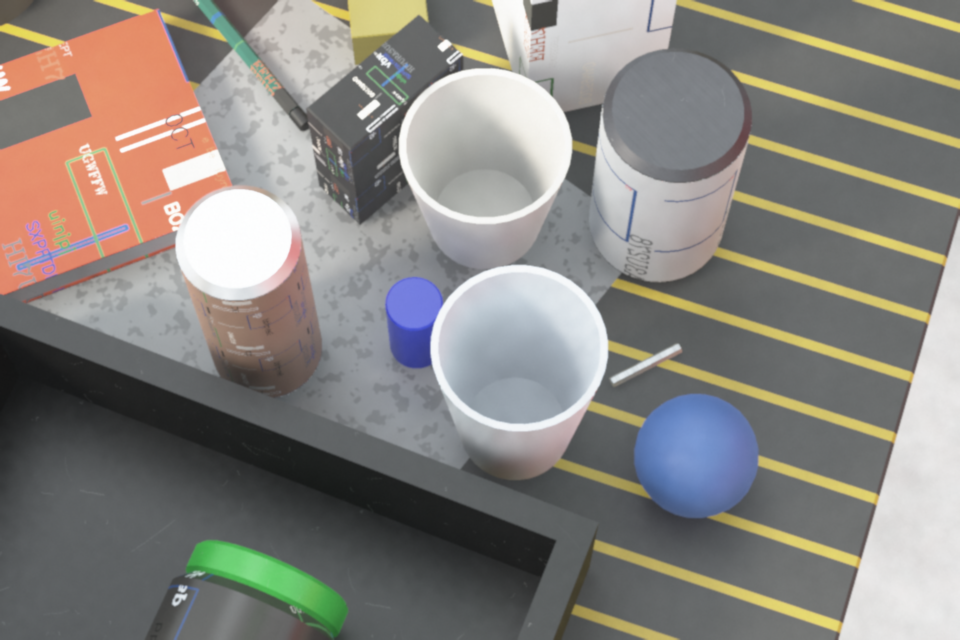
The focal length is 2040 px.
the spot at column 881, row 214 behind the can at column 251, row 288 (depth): 15.9 cm
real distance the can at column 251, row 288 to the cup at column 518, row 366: 16.3 cm
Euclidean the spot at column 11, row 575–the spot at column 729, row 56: 43.8 cm
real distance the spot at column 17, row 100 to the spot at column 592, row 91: 28.5 cm
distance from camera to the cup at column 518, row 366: 96.2 cm
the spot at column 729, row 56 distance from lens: 104.2 cm
